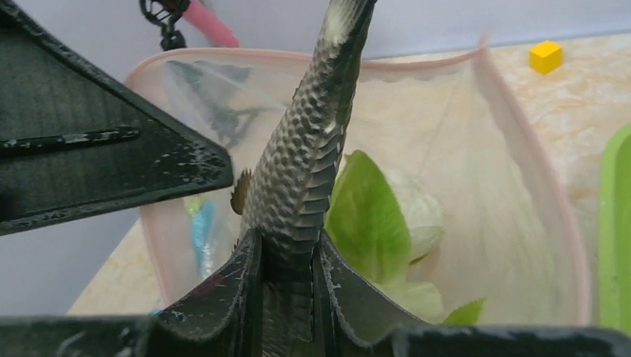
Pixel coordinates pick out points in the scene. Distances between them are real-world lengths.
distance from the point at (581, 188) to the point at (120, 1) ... 27 inches
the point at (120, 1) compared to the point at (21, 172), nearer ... the point at (21, 172)
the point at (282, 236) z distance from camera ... 5 inches
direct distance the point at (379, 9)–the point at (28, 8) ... 20 inches
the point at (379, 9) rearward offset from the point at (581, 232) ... 11 inches
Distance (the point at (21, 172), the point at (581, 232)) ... 16 inches
